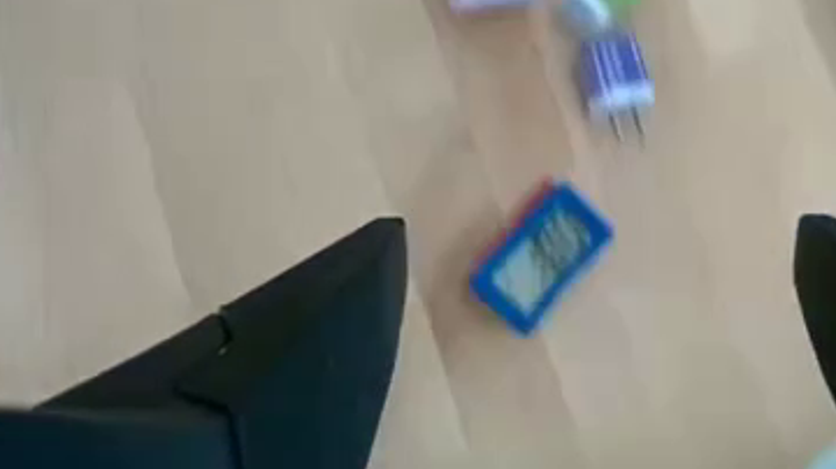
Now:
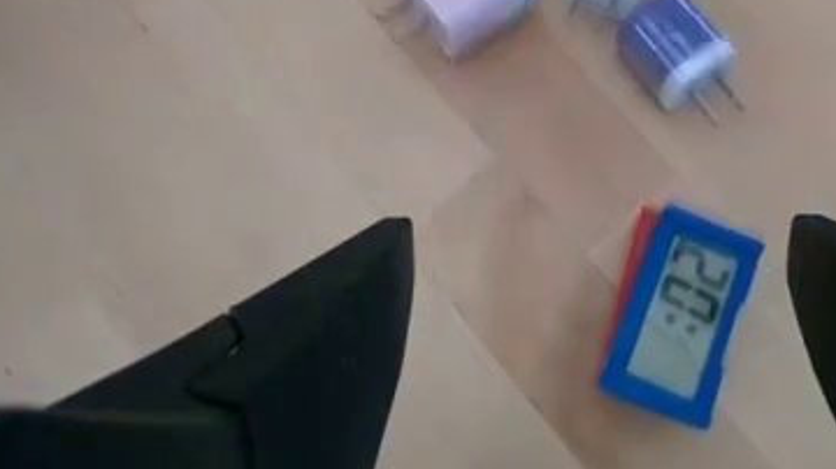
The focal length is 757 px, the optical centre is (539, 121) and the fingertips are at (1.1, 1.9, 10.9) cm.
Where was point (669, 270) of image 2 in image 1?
[545, 225]
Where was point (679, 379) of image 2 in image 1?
[523, 300]
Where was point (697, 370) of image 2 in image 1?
[536, 297]
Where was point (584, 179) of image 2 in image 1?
[510, 140]
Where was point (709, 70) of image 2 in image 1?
[630, 101]
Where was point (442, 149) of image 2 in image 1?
[420, 79]
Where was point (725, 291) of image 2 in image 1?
[574, 252]
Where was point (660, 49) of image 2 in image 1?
[603, 72]
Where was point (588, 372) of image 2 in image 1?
[463, 274]
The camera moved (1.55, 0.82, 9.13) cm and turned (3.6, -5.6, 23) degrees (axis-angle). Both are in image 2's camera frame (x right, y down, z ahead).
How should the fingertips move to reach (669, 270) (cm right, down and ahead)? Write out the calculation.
Match in image 1: (545, 225)
Lens distortion: small
With the camera's turn undone = (545, 225) rotated by (-3.6, 5.6, -23) degrees = (668, 248)
Disparity in y = 248 - 270 = -22 px
Pixels from centre = 248 - 121 = 127 px
Depth = (focal length * move down - pixels from centre * move ahead) / disparity = (757 * 0.82 - 127 * 9.13) / (-22) = (620.74 - 1159.51) / (-22) = -538.77 / (-22) = 24.5 cm
Right of the camera = (x - centre x) * depth / focal length = (669 - 539) * 24.5 / 757 = 4.2 cm
Down from the camera = (y - centre y) * depth / focal length = (270 - 121) * 24.5 / 757 = 4.8 cm
Offset = (right, down, depth) - fingertips = (4.2, 4.8, 24.5) - (1.1, 1.9, 10.9) = (3.1, 2.9, 13.6) cm
If I closed now, would that point be between the fingertips? no
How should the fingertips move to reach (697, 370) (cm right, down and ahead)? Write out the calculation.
Match in image 1: (536, 297)
Lens distortion: small
With the camera's turn undone = (536, 297) rotated by (-3.6, 5.6, -23) degrees = (689, 320)
Disparity in y = 320 - 370 = -50 px
Pixels from centre = 320 - 121 = 199 px
Depth = (focal length * move down - pixels from centre * move ahead) / disparity = (757 * 0.82 - 199 * 9.13) / (-50) = (620.74 - 1816.87) / (-50) = -1196.13 / (-50) = 23.9 cm
Right of the camera = (x - centre x) * depth / focal length = (697 - 539) * 23.9 / 757 = 5.0 cm
Down from the camera = (y - centre y) * depth / focal length = (370 - 121) * 23.9 / 757 = 7.9 cm
Offset = (right, down, depth) - fingertips = (5.0, 7.9, 23.9) - (1.1, 1.9, 10.9) = (3.9, 6.0, 13.0) cm
If I closed now, would that point be between the fingertips? no
